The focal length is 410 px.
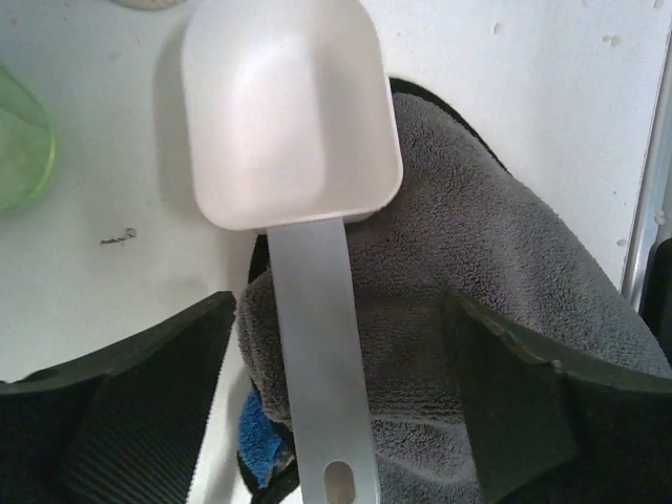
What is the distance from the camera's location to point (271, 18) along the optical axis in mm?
168

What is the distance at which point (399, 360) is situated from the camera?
14.1 cm

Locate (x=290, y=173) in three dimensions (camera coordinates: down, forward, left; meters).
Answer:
(-0.033, 0.167, 0.020)

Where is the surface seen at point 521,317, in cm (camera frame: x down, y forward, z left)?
(2.1, 14.0, -6.2)

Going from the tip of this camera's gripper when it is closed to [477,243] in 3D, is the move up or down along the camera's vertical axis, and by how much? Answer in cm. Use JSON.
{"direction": "up", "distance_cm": 2.2}

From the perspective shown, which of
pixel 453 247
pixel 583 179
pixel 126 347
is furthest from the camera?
pixel 583 179

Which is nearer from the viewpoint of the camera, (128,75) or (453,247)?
(453,247)

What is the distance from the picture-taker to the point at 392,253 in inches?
5.68

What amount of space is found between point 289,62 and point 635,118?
15.8cm

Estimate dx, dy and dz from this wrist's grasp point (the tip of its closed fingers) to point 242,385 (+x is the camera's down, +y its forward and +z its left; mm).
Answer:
(38, 27, 36)

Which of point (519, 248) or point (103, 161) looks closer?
point (519, 248)

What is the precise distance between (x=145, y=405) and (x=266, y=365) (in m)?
0.058

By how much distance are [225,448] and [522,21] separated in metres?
0.227

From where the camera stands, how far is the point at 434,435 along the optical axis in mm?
147

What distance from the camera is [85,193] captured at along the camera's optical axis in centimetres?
16.7

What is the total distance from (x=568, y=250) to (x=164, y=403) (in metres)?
0.136

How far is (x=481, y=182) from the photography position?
14.7 cm

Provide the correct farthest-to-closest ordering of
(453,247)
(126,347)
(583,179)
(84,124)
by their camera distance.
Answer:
(583,179) > (84,124) > (453,247) > (126,347)

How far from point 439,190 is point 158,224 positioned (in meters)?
0.113

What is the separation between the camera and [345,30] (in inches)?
6.50

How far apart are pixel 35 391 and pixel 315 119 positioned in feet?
0.443

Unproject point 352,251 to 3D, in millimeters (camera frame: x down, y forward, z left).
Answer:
(-1, 145, -5)

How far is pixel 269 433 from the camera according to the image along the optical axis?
162 mm

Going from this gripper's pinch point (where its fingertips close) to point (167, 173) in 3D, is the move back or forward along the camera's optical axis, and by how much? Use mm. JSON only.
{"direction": "forward", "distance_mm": 20}

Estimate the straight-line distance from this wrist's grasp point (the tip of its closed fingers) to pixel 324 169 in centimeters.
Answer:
5.5

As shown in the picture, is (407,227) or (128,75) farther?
(128,75)

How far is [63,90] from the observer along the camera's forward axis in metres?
0.162
